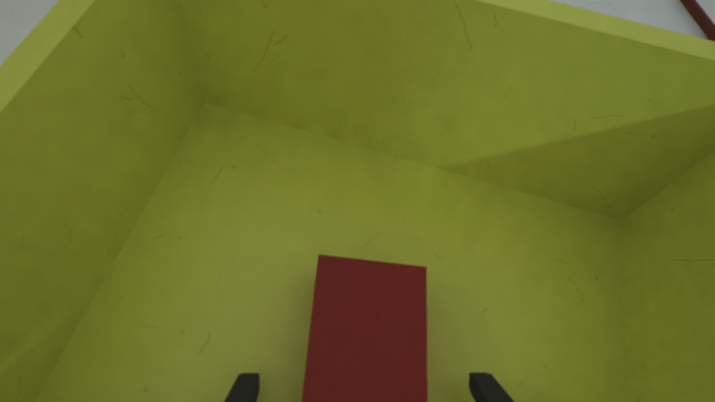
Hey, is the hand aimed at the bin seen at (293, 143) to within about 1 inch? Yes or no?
no
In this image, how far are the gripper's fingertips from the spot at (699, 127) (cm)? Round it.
12 centimeters
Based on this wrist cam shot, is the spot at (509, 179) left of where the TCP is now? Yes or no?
no
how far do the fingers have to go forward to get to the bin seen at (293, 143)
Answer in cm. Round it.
6 centimeters
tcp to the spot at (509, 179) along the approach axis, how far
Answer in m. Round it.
0.05 meters
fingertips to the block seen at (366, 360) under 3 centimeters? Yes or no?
yes
